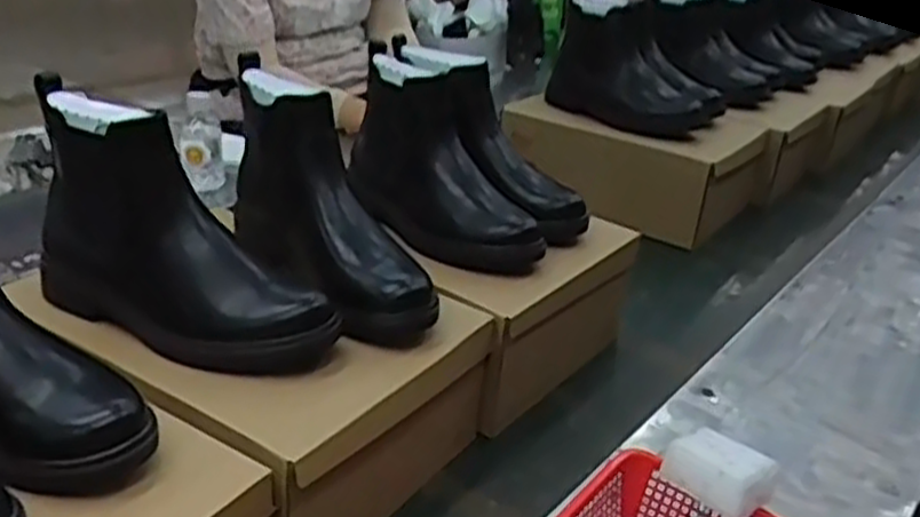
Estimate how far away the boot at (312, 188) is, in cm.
73.9
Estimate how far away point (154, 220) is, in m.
0.612
